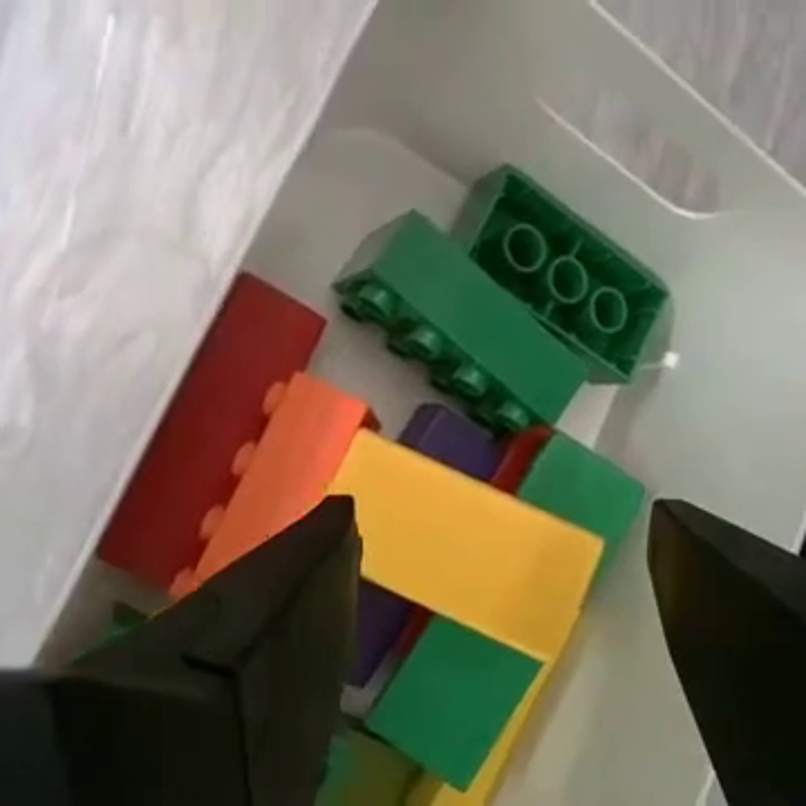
1. The yellow block at [469, 551]: how long, in inches? Tell me briefly.
Probably 2.5 inches.
2. Need depth of the red squarish block at [260, 343] from the camera. Answer in inches. Tell me briefly.
Approximately 7.1 inches.
3. how far away is the long green block at [460, 683] from the camera in this shot
Answer in inches. Tell me briefly.
Roughly 6.9 inches from the viewpoint.
4. From this photo, how wide is the yellow block at [469, 551], in inches? Tell me briefly.
Roughly 1.2 inches.
5. How far is the yellow block at [469, 551] from where the picture was taken, in inches? Tell me briefly.
I'd say 6.5 inches.
6. Need depth of the orange block at [285, 466] from the camera. Answer in inches. Tell me briefly.
Looks like 6.7 inches.
